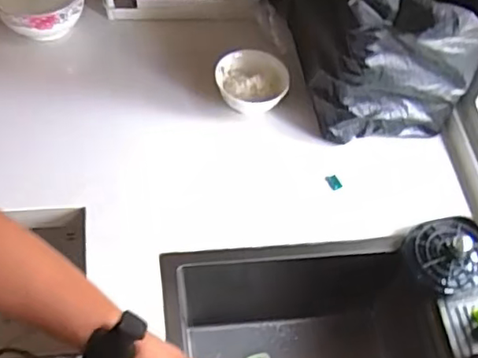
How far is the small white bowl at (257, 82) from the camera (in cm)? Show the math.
Opposite edges: (214, 81), (290, 81)
Real span ≈ 12.2 cm
Apparent span = 290 - 214 = 76 px
Focal length ≈ 580 px
Distance from the camera = focal length · real span / apparent span = 580 · 12.2 / 76 = 93.1 cm
